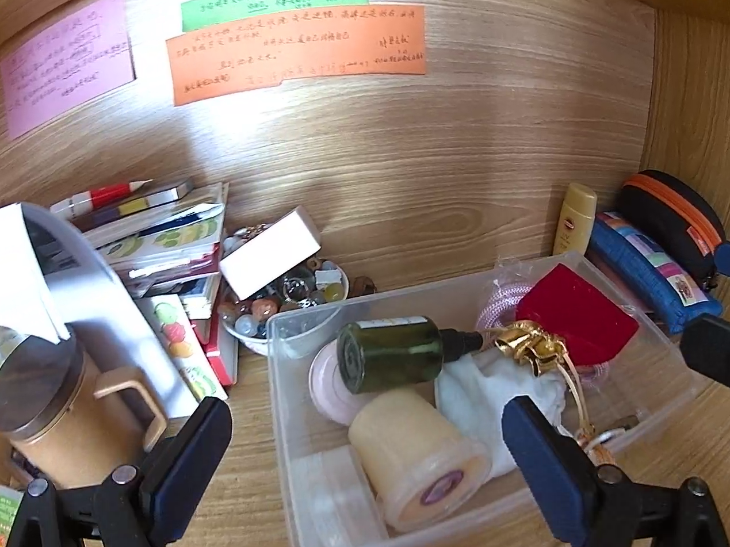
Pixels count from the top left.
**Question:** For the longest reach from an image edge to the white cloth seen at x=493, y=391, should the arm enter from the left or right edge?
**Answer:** left

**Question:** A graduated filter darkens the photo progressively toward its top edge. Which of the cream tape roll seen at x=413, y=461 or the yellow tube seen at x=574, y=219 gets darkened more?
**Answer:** the yellow tube

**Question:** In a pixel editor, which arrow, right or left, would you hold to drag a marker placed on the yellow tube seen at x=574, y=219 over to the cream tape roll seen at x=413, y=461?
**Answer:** left

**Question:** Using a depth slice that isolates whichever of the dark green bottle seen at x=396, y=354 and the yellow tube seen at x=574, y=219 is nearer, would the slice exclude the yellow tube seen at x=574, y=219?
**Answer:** yes

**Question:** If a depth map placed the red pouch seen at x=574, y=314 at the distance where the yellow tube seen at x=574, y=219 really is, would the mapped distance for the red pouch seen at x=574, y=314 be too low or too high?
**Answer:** too high

